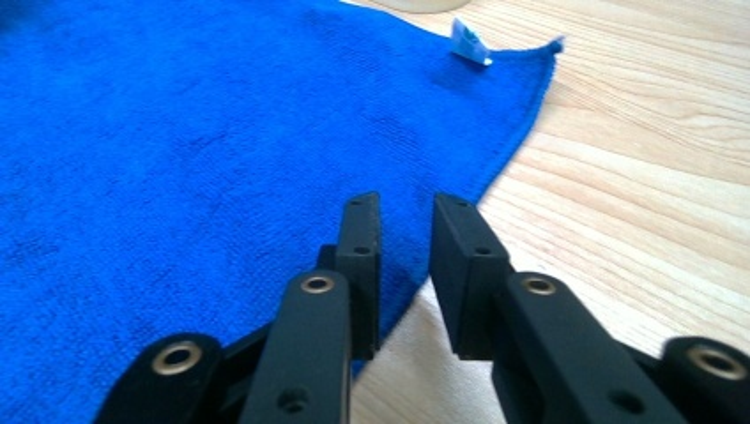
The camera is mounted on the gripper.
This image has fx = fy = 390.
what depth is the small white tag at (467, 43) at
[1] 273 mm
[2] 421 mm
[3] 177 mm
[4] 114 mm
3
What length does the small white tag at (467, 43) have?
24 mm
